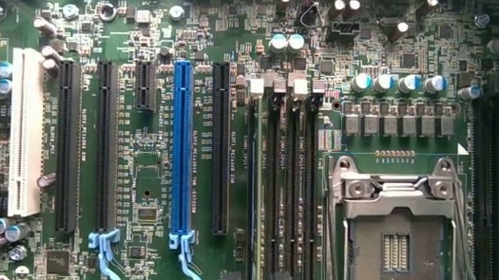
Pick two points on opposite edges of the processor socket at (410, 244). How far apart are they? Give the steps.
Actual size ≈ 7.3 cm
Edges: (331, 244), (467, 244)
Size in pixels = 467 - 331 = 136 px
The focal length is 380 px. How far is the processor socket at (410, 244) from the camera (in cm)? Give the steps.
Depth = focal length × actual size / size in pixels = 380 × 7.3 / 136 = 20.4 cm
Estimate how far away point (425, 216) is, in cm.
20.4
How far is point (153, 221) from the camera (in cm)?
20.4
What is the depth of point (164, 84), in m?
0.208
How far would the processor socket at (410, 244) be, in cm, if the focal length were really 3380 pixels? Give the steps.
Depth = focal length × actual size / size in pixels = 3380 × 7.3 / 136 = 181.4 cm
